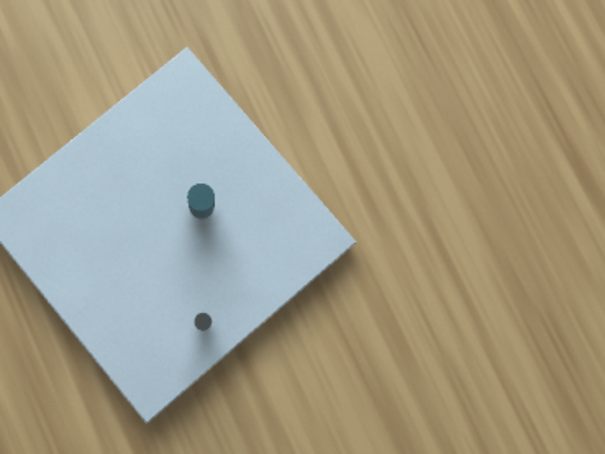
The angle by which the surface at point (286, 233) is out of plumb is 90 deg.
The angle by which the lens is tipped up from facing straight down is 8 deg.
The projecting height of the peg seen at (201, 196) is 0.8 inches.
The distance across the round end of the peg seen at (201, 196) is 0.3 inches.
